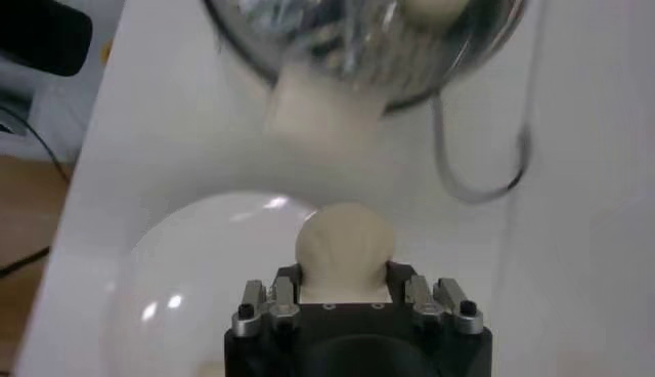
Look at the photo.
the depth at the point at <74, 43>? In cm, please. About 81.1 cm.
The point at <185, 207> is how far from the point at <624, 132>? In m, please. About 0.711 m.
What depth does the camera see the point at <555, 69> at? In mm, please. The depth is 545 mm.
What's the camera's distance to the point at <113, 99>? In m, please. 0.408 m, roughly.
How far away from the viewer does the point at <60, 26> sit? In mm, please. Roughly 793 mm.
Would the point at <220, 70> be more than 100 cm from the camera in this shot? No
